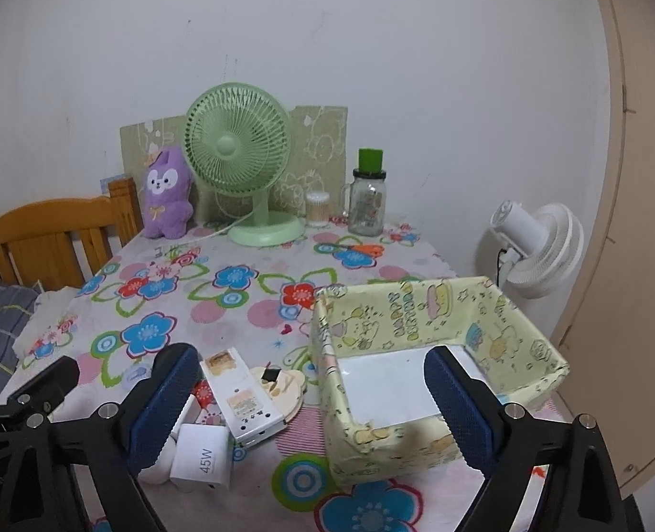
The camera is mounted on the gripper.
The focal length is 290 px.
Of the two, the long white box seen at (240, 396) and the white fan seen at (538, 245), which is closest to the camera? The long white box
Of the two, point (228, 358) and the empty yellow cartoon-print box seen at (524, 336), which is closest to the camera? The empty yellow cartoon-print box seen at (524, 336)
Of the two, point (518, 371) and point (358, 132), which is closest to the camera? Point (518, 371)
